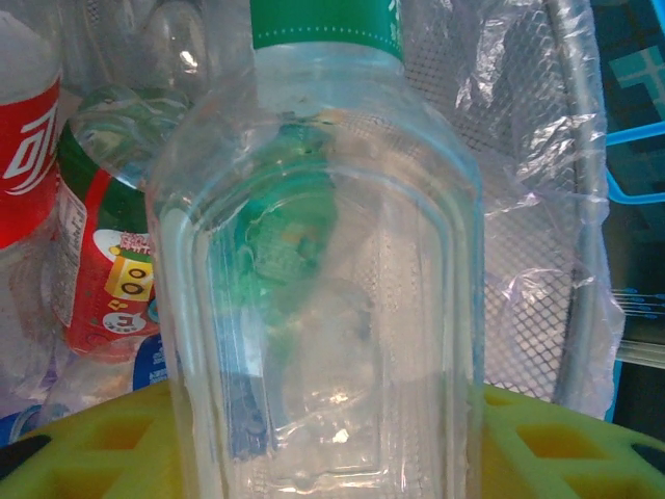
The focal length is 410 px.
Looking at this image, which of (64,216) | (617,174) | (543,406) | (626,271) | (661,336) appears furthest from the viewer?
(661,336)

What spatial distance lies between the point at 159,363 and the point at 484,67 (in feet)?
0.591

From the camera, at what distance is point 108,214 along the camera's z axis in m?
0.126

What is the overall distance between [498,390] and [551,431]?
13 mm

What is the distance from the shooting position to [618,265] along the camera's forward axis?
629mm

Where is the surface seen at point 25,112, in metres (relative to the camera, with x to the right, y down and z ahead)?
(-0.074, -0.033, 0.096)

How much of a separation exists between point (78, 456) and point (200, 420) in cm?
1.8

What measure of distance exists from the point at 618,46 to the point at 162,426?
0.420 meters

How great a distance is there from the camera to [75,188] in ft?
0.406

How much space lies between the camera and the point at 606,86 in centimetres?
36.5

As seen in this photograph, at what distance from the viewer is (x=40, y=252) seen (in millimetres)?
136

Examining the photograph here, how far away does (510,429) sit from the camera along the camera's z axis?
0.216 feet

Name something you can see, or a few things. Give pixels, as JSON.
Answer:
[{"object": "green label", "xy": [285, 234]}]

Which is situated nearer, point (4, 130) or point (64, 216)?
point (4, 130)

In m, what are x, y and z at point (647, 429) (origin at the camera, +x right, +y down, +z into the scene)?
(0.639, 0.366, 0.812)

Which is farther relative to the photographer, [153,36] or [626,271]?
[626,271]

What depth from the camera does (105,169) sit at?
0.120 metres

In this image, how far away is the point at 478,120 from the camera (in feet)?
0.610
